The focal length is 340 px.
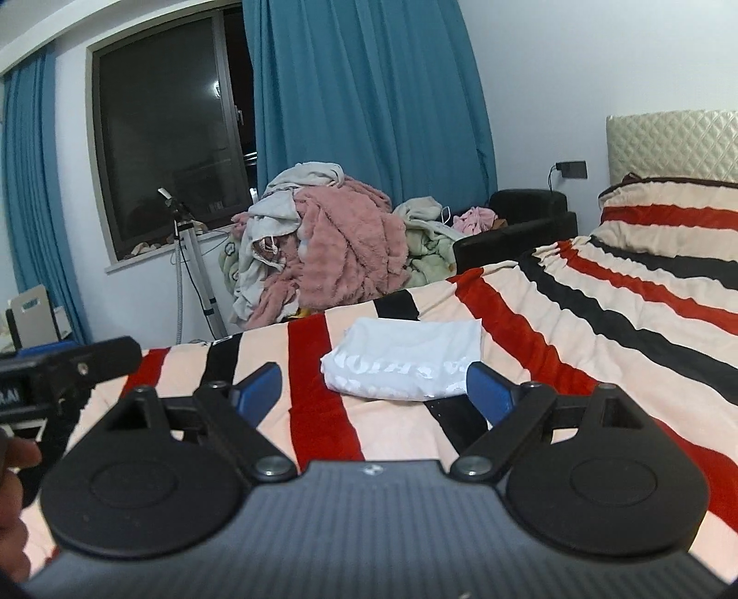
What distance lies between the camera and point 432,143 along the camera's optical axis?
1881 millimetres

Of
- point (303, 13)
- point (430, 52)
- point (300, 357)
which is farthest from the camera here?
point (430, 52)

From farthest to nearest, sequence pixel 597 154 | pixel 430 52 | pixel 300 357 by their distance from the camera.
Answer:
pixel 430 52, pixel 597 154, pixel 300 357

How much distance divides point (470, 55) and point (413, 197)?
3.433ft

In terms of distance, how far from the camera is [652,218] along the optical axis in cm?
78.0

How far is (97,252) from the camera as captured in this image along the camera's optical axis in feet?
5.195

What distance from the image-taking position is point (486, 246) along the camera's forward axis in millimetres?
1295

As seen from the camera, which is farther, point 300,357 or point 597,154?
point 597,154

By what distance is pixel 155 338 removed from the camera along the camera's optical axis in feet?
5.774

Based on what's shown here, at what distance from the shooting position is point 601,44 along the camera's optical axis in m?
0.910

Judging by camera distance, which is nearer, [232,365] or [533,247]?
[232,365]

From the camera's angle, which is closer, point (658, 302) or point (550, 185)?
point (658, 302)

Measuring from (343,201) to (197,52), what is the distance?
4.859 ft

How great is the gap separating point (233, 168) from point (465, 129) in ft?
4.674

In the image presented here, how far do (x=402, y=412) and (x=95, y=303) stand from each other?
2.152 meters

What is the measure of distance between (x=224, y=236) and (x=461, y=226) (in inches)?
48.67

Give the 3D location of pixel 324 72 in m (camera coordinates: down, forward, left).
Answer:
(-1.182, 1.609, 0.277)

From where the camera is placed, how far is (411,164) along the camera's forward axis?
1.881 meters

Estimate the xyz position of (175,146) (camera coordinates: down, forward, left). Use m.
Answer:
(-0.839, 1.669, 1.190)

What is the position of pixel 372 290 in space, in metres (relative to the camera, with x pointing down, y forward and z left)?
(0.015, 1.316, 0.008)

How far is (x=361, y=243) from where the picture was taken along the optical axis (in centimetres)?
129.5

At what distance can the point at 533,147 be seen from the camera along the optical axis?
1620mm

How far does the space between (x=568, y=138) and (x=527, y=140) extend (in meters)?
0.317
